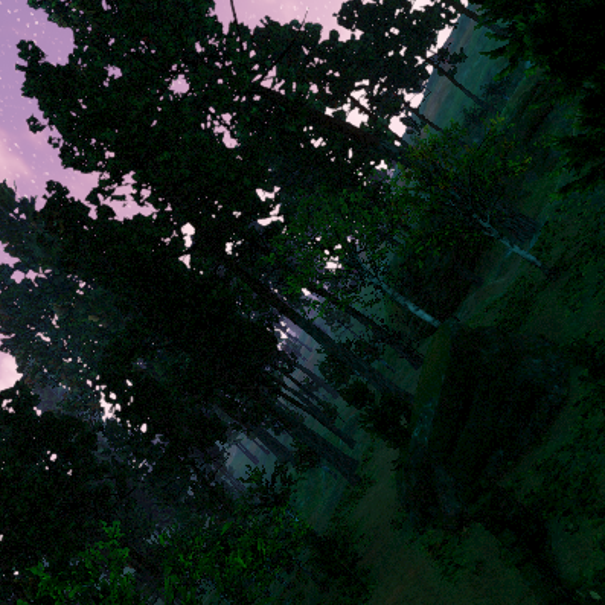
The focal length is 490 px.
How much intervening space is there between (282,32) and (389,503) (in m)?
40.6

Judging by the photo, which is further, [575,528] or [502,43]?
[502,43]

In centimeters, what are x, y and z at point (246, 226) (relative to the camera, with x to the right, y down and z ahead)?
(-572, -728, 4651)

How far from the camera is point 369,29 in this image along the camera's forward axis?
60.1 m

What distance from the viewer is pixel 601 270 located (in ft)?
77.7

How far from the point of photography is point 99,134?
34.7m

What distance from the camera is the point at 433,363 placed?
22.0 meters

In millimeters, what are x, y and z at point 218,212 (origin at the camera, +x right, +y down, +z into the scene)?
(-8603, -8875, 47694)

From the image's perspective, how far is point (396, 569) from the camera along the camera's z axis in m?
22.1

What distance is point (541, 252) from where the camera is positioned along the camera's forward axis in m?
33.6

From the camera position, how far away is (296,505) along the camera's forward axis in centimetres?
5470

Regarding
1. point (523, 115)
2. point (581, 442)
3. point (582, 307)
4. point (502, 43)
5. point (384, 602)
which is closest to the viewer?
point (581, 442)

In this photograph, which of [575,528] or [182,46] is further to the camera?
[182,46]

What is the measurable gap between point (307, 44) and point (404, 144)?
1649cm

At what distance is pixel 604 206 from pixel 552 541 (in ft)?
81.8

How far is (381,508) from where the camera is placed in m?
28.7

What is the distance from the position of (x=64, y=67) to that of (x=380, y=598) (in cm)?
4532

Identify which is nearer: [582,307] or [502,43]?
[582,307]

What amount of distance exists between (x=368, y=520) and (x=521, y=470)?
12.3 m

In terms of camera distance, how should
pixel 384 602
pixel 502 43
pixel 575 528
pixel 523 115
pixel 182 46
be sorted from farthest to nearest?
pixel 502 43, pixel 523 115, pixel 182 46, pixel 384 602, pixel 575 528

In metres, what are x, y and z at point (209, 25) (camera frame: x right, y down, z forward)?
(-8.20, -23.64, 41.25)

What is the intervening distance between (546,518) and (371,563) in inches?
480

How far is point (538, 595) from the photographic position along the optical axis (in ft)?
40.4
